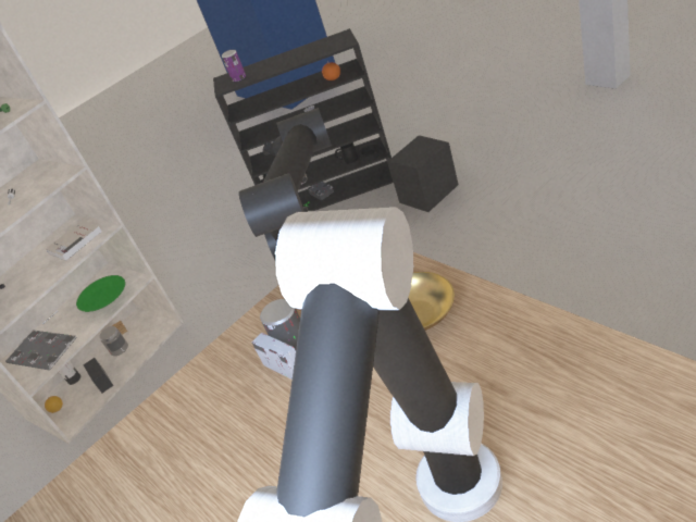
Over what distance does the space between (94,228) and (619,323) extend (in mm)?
1962

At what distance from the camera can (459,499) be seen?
1.083 meters

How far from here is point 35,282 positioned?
2.598 m

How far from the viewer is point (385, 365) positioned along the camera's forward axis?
83.1cm

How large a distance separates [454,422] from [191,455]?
60.3 cm

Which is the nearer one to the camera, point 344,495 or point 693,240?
point 344,495

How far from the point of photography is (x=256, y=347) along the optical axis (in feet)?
4.700

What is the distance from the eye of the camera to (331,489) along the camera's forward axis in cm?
65.0

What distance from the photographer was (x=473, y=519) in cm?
108.4

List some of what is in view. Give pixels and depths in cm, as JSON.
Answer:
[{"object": "can", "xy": [281, 322], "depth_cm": 139.8}, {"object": "box", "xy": [275, 355], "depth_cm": 138.9}]

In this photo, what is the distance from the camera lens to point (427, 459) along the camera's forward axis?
1061mm

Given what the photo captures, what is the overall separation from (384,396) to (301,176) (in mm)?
484

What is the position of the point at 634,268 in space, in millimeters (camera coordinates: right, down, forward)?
(1049, 26, 2581)

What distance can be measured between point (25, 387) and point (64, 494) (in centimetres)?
138.7

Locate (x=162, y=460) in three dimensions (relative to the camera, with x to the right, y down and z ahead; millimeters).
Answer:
(-357, 385, 1358)

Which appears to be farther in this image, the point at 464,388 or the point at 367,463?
the point at 367,463

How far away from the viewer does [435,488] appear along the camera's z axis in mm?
1108

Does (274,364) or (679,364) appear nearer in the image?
(679,364)
